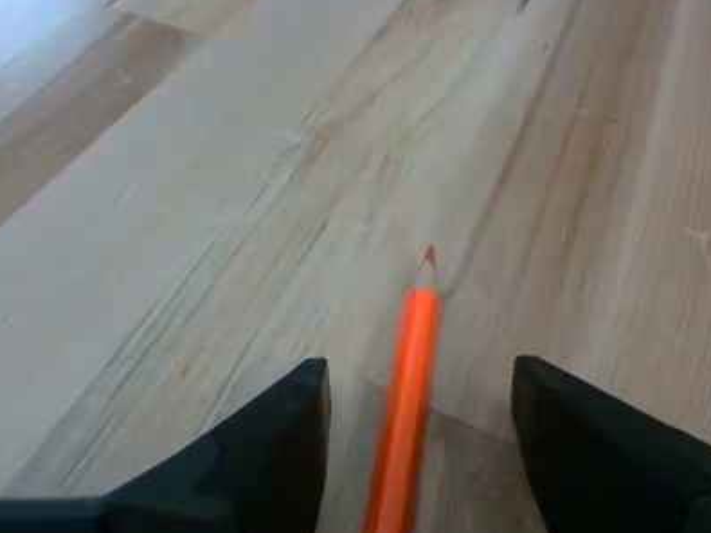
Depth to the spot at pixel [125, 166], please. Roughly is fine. It's 14 cm away.
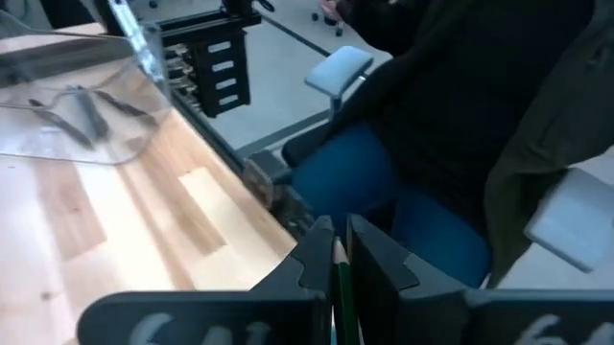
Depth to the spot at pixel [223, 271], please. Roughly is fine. It's 28 cm away.
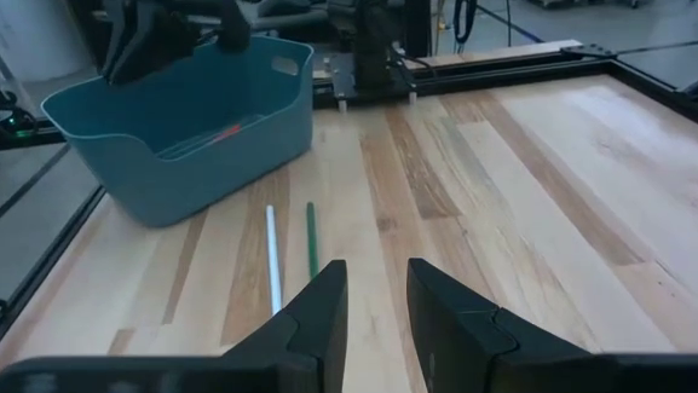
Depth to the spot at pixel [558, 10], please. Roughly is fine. It's 428 cm away.
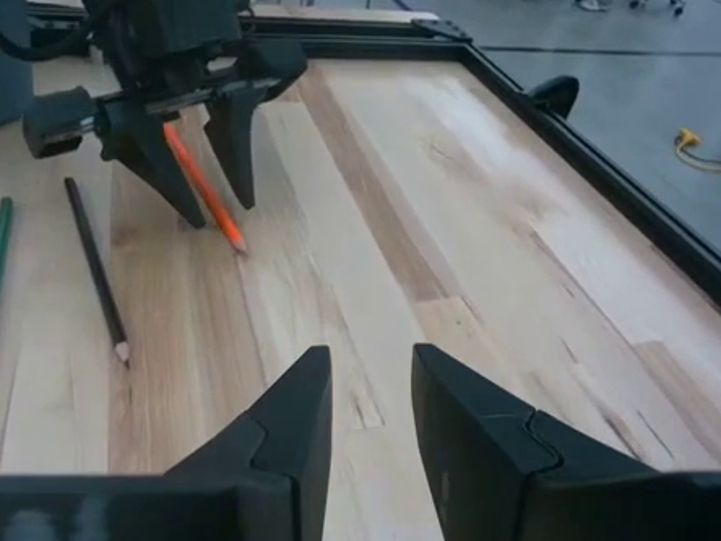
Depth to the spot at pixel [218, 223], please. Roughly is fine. It's 36 cm away.
